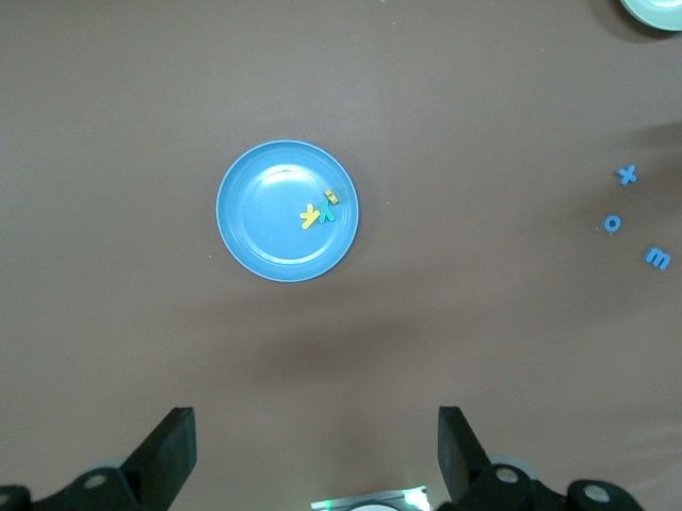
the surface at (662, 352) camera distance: 0.673 meters
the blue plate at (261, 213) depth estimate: 0.594 meters
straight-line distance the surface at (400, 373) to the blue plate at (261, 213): 0.328 meters
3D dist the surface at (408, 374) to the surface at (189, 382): 0.344 meters
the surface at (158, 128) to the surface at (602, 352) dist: 0.764 meters
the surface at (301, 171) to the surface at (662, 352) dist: 0.653 meters
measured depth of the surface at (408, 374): 0.655 meters
